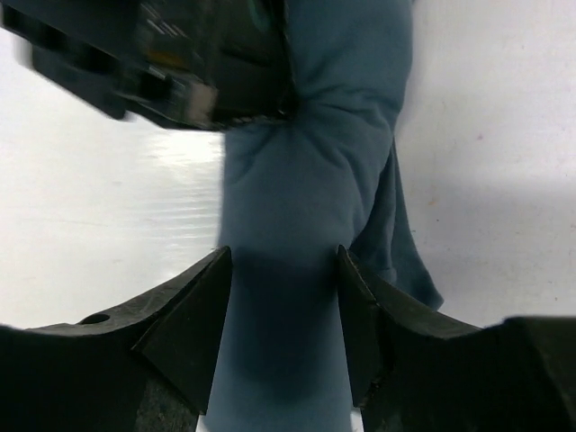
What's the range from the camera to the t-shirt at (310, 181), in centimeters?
around 14.9 centimeters
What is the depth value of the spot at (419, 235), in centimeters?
around 19.6 centimeters
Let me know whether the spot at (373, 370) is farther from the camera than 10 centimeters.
nope
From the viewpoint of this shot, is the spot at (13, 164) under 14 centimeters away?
nope
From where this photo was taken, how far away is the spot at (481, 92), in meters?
around 0.184 meters
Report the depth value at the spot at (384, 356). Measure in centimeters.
around 6.9 centimeters
